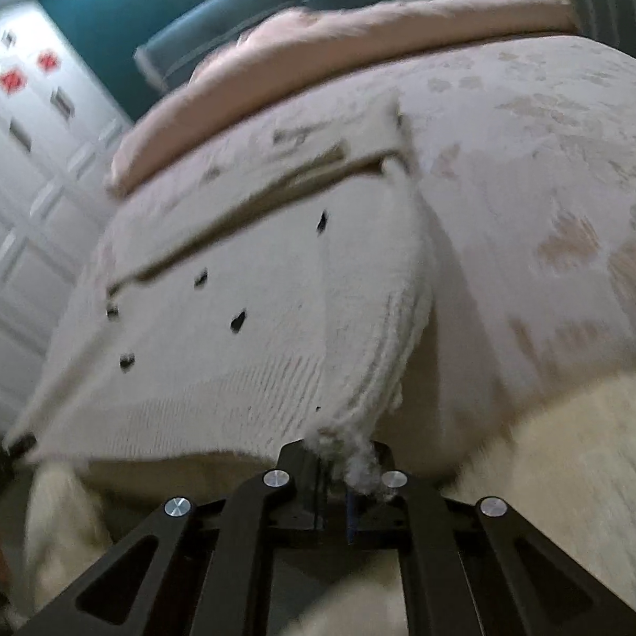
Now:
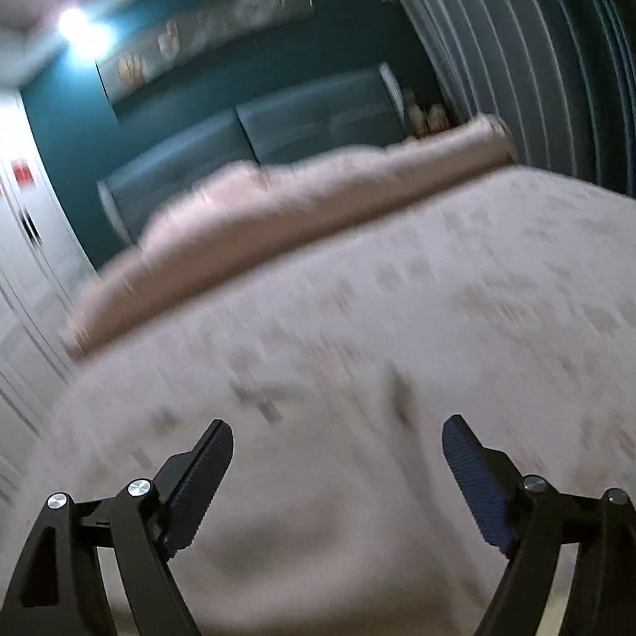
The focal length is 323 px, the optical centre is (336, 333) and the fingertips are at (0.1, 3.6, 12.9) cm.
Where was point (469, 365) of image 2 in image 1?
[514, 143]
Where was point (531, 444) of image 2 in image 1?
[576, 207]
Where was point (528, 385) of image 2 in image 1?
[574, 167]
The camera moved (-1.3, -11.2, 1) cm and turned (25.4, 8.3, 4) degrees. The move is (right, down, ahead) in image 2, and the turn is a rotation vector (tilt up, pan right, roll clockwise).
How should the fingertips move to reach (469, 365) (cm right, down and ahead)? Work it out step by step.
Match in image 1: (514, 143)
Lens distortion: too large to triangulate
Depth: about 33.9 cm
Right of the camera: about 14.9 cm
Down from the camera: about 3.6 cm
Offset = (right, down, depth) - fingertips = (14.9, 3.6, 33.9) - (0.1, 3.6, 12.9) = (14.8, 0.0, 21.0) cm
Between the fingers? no
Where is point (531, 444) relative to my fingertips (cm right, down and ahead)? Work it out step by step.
Match in image 1: (576, 207)
Lens distortion: too large to triangulate
Depth: about 23.5 cm
Right of the camera: about 17.1 cm
Down from the camera: about 9.8 cm
Offset = (right, down, depth) - fingertips = (17.1, 9.8, 23.5) - (0.1, 3.6, 12.9) = (17.0, 6.2, 10.6) cm
Between the fingers? no
